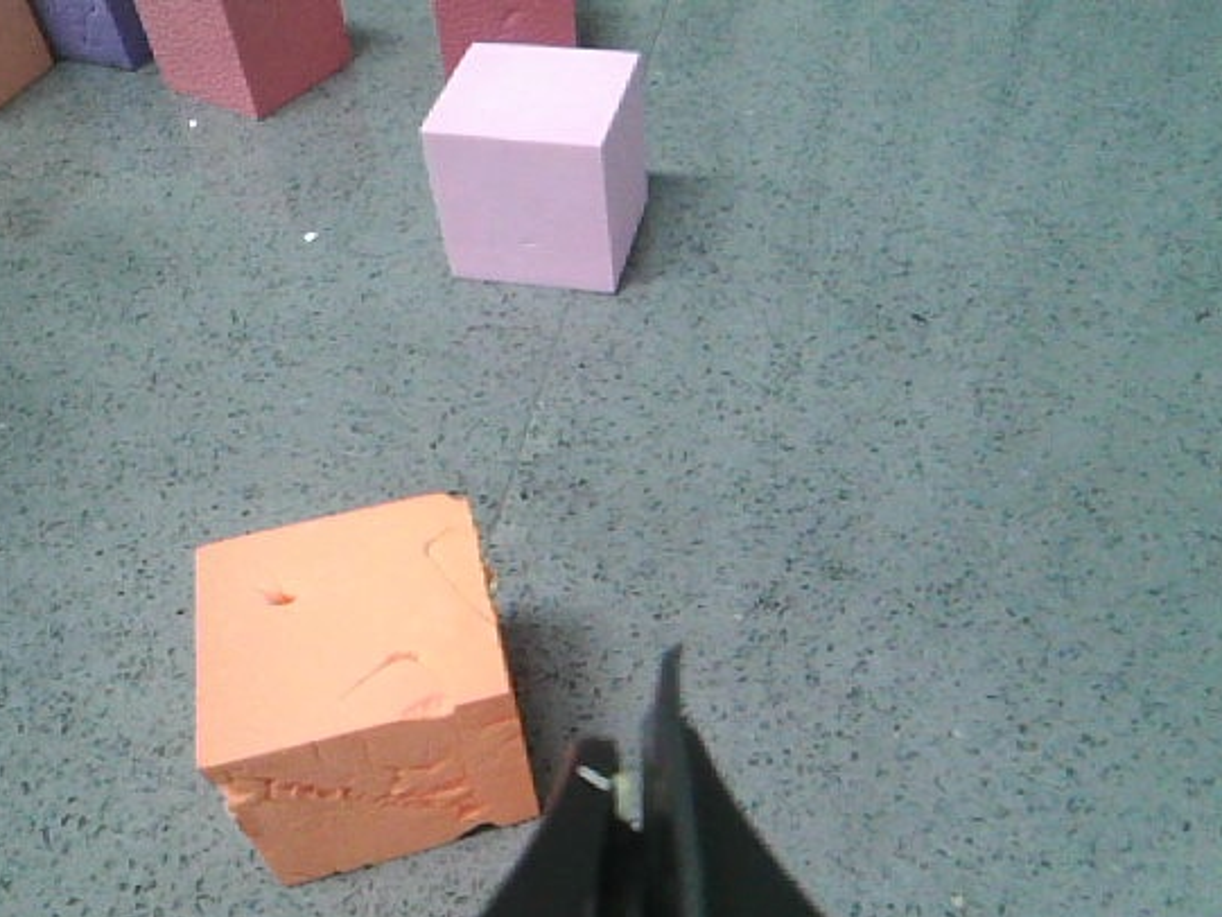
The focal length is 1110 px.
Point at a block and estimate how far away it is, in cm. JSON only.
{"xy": [362, 739], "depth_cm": 22.8}
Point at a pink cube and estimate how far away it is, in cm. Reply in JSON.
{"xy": [236, 55], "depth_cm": 47.1}
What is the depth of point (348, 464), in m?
0.356
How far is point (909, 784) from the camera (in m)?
0.275
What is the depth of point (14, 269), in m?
0.431
